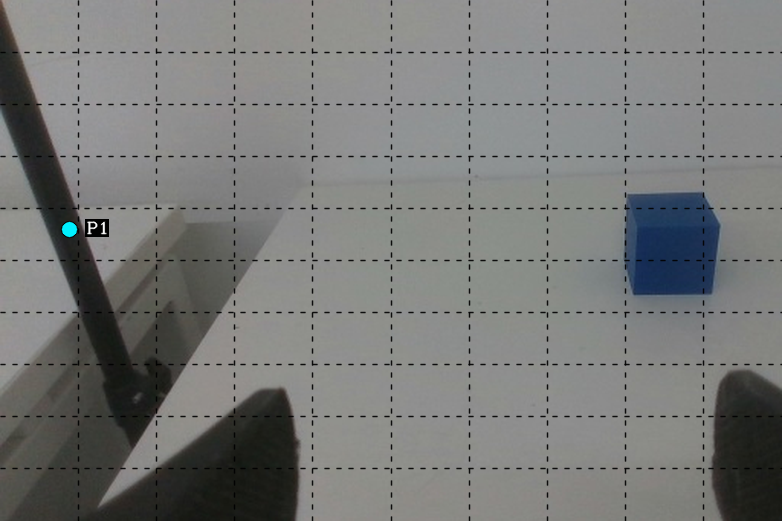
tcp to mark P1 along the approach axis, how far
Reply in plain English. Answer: That'd be 295 mm.
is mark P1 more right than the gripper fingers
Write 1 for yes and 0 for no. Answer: 0
